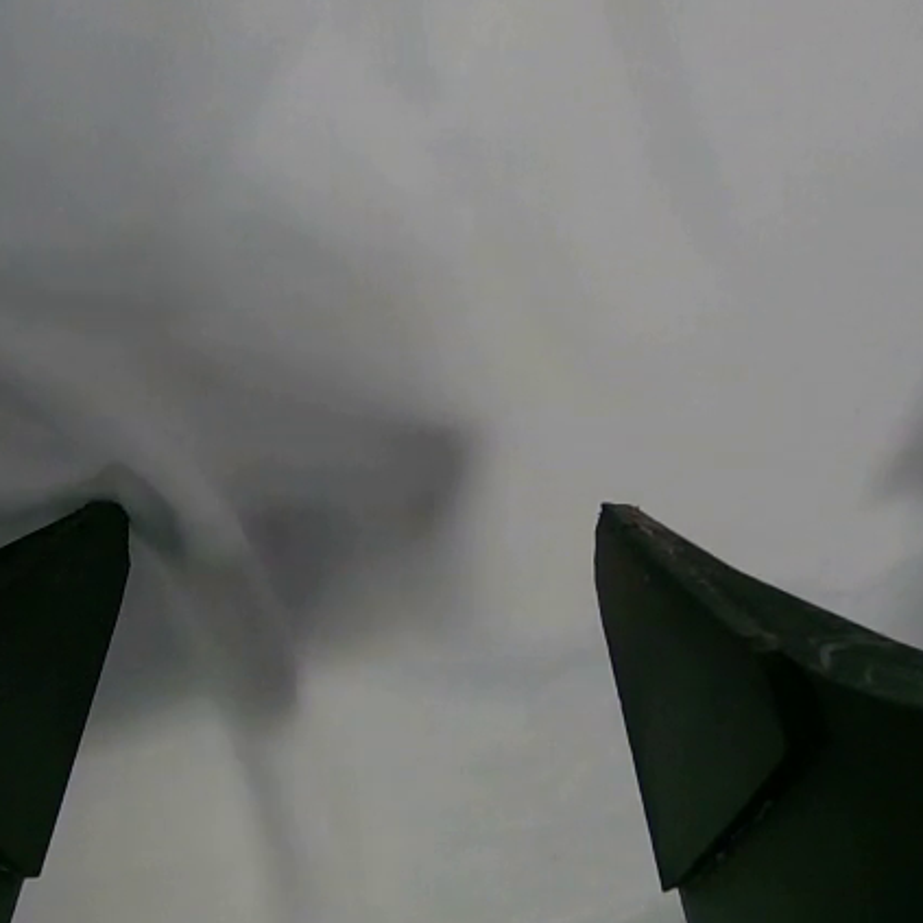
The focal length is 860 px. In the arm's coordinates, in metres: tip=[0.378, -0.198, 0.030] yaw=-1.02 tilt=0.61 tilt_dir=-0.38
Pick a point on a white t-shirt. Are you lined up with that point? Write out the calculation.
White t-shirt: pixel (526, 208)
Spot straight below the gripper: (306, 468)
Error right in the picture ≈ 0.046 m
Error up in the picture ≈ 0.044 m
Picture right, in the arm's axes = (cos(yaw), sin(yaw)) = (cos(-1.02), sin(-1.02)) = (0.523, -0.852)
Picture up, in the arm's axes = (-sin(yaw), cos(yaw)) = (0.852, 0.523)
Move = error right × picture right + error up × picture up = 0.046 × (0.523, -0.852) + 0.044 × (0.852, 0.523) = (0.062, -0.016) m
Target = tip + move = (0.378, -0.198) + (0.062, -0.016) = (0.440, -0.214) m
Distance to move = √(0.062² + (-0.016)²) = 0.064 m
Lined up (within 0.02 m)? 0.064 ≥ 0.02, so no
